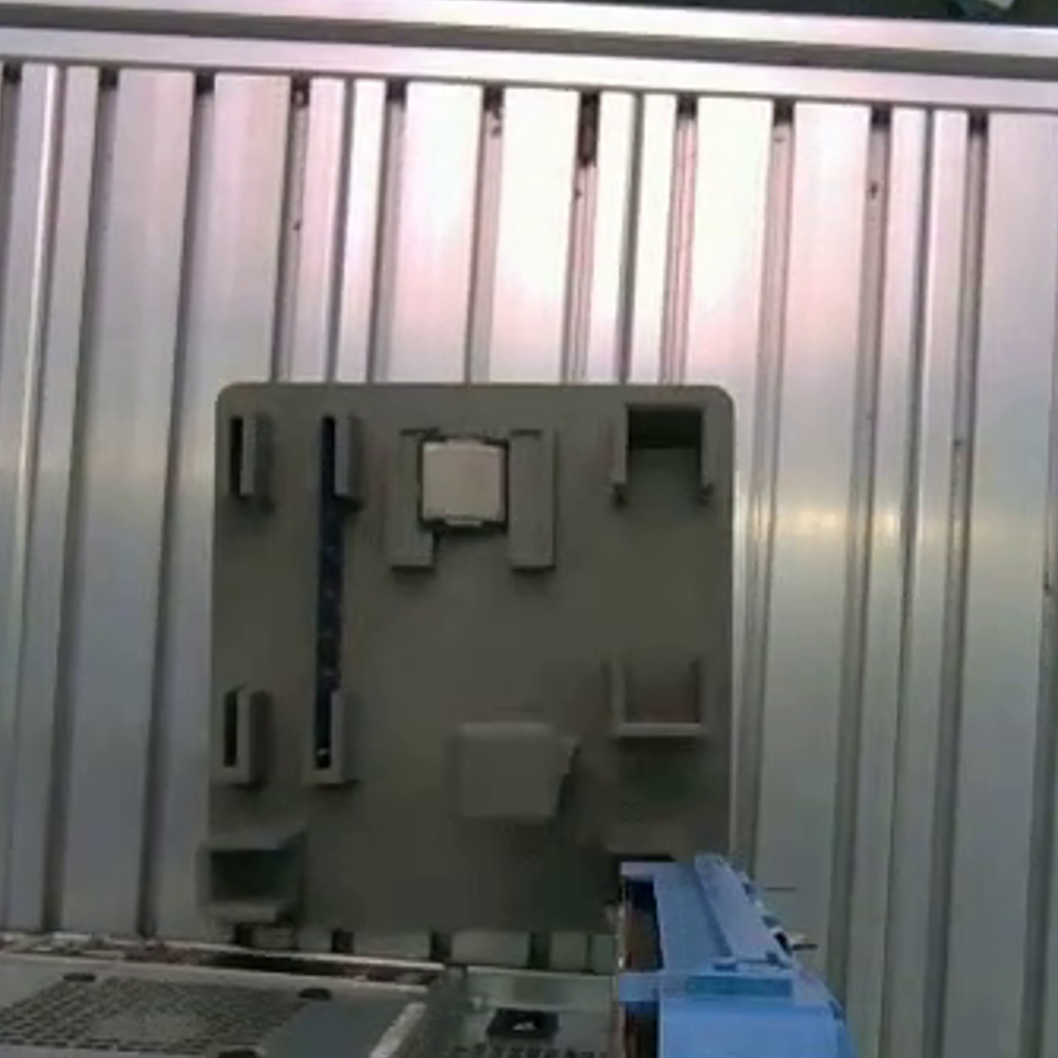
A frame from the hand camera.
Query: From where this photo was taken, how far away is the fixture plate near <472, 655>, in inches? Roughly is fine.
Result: 20 in
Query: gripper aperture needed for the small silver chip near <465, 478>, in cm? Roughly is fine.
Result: 3 cm
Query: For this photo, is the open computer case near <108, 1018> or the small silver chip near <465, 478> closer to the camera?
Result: the open computer case
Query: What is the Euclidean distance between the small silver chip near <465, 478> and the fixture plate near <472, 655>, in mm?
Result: 69 mm
